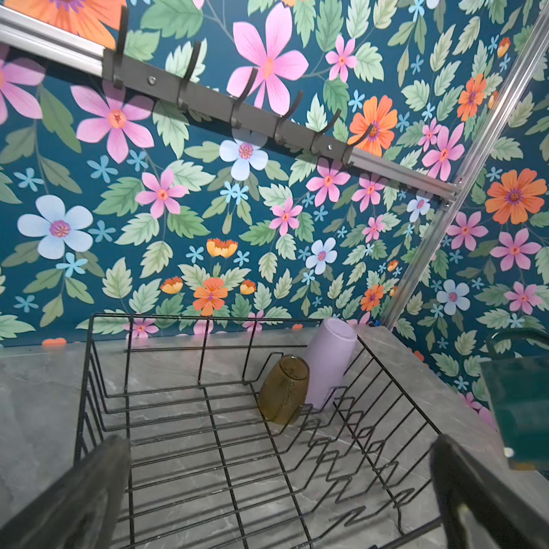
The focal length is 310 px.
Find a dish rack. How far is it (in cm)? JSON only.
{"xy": [235, 481], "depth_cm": 40.3}
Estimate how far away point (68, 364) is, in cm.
47.0
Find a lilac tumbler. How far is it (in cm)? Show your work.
Location: (332, 344)
Edges: (308, 403), (343, 320)
Apparent span = √((343 - 308)² + (403 - 320)²) = 90 px
True span ≈ 14.2 cm
Distance from the camera = focal length × true span / apparent span = 310 × 14.2 / 90 = 48.9 cm
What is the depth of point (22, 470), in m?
0.339
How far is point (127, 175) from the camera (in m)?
0.450
